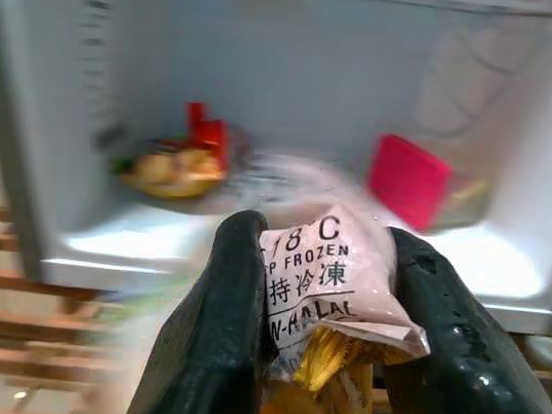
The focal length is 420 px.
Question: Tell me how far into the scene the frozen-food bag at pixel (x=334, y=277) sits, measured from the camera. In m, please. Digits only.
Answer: 0.066

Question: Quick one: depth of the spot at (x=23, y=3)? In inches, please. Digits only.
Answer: 8.9

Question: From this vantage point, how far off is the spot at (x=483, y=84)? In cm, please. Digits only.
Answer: 38.7

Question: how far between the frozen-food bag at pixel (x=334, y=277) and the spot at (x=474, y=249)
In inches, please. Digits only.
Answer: 12.4

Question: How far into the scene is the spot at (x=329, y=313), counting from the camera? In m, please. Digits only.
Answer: 0.064

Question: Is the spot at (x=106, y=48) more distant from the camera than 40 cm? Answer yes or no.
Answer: no

